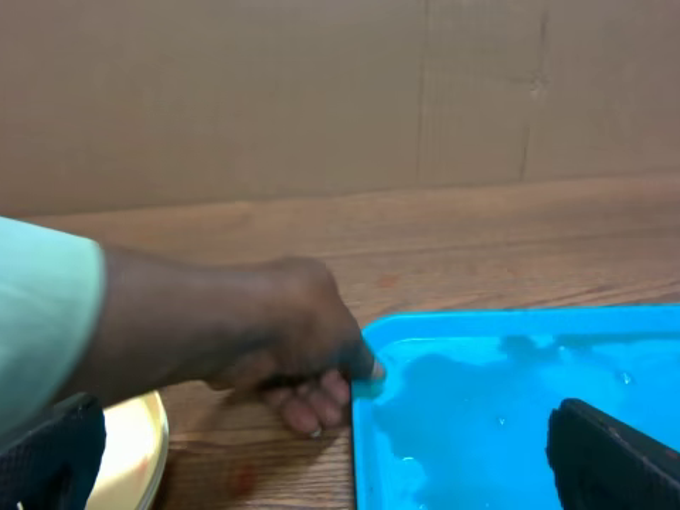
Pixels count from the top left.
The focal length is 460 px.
camera range gap pixel column 27, row 53 over pixel column 85, row 326:
365 millimetres
pixel column 655, row 38 observed depth:
573 millimetres
closer one (pixel column 182, row 456, pixel column 58, row 65):
pixel column 182, row 456
